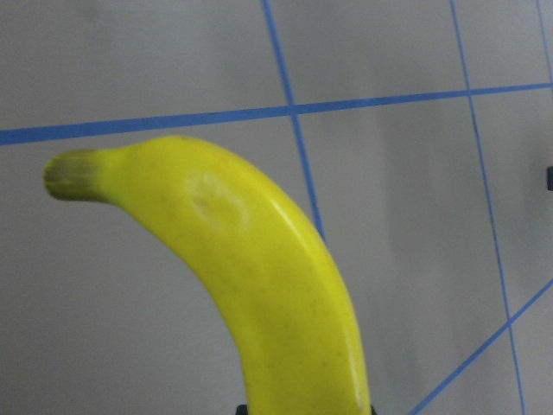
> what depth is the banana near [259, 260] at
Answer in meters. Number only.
0.11
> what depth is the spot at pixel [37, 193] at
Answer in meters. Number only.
0.27
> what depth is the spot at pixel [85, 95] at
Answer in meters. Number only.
0.30
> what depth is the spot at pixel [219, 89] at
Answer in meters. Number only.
0.37
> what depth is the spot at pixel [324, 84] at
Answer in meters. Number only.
0.45
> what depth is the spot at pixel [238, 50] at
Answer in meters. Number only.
0.38
